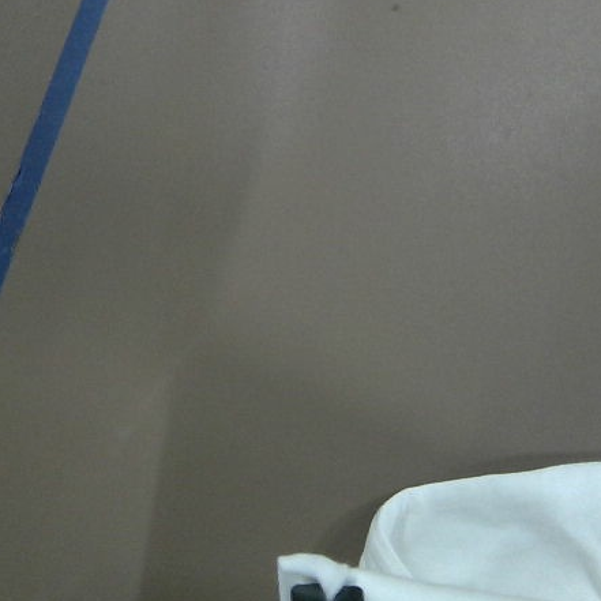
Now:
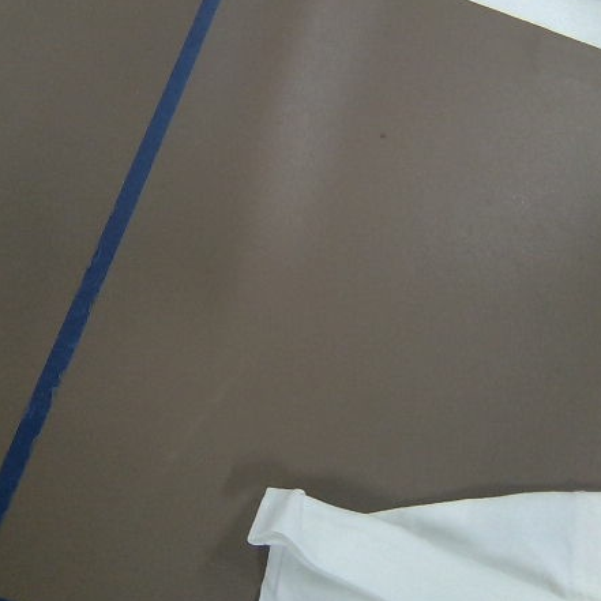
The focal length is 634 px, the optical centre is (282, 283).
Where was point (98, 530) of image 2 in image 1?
[36, 524]
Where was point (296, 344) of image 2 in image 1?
[280, 287]
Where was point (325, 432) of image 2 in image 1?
[316, 397]
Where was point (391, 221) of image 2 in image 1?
[404, 123]
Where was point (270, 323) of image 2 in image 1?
[247, 261]
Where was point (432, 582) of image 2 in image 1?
[446, 573]
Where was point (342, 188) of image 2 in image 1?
[341, 80]
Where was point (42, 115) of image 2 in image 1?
out of view
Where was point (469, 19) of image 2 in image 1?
out of view
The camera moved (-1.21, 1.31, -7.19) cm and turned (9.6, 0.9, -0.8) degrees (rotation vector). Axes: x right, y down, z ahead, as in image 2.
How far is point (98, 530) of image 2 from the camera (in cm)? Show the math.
Same point in image 1: (36, 524)
Lens distortion: small
Corrected for the turn = (36, 524) rotated by (-9.6, -0.9, 0.8) degrees = (-1, 653)
Shift in y = 653 - 530 = 123 px
Pixels from centre = 653 - 283 = 370 px
Depth = (focal length * move down - pixels from centre * move ahead) / shift = (634 * 1.31 - 370 * (-7.19)) / 123 = (830.54 - (-2660.3)) / 123 = 3490.84 / 123 = 28.4 cm
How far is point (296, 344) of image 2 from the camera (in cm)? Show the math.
Same point in image 1: (280, 287)
Lens distortion: small
Corrected for the turn = (280, 287) rotated by (-9.6, -0.9, 0.8) degrees = (269, 394)
Shift in y = 394 - 344 = 50 px
Pixels from centre = 394 - 283 = 111 px
Depth = (focal length * move down - pixels from centre * move ahead) / shift = (634 * 1.31 - 111 * (-7.19)) / 50 = (830.54 - (-798.09)) / 50 = 1628.63 / 50 = 32.6 cm
